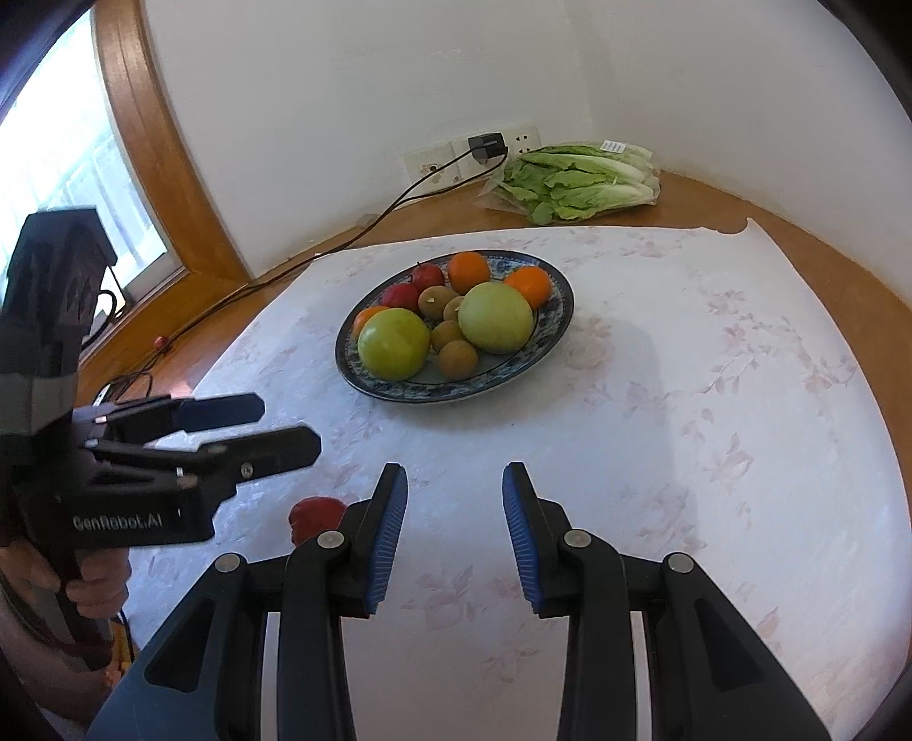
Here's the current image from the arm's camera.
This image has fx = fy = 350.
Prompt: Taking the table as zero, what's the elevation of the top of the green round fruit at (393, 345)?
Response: Approx. 4.6 cm.

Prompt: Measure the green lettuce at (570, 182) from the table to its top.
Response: Approx. 6.9 cm.

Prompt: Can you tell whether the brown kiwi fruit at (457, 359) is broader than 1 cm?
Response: Yes.

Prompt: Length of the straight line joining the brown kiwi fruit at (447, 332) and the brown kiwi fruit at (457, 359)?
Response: Approx. 2.6 cm.

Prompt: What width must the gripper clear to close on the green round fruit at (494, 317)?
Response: Approx. 4.5 cm.

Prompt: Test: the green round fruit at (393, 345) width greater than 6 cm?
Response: No.

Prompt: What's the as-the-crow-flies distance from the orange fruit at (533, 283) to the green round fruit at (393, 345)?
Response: Approx. 10.1 cm.

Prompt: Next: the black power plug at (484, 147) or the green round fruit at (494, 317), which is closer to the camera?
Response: The green round fruit.

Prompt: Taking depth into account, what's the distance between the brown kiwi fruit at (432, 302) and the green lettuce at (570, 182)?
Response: Approx. 25.1 cm.

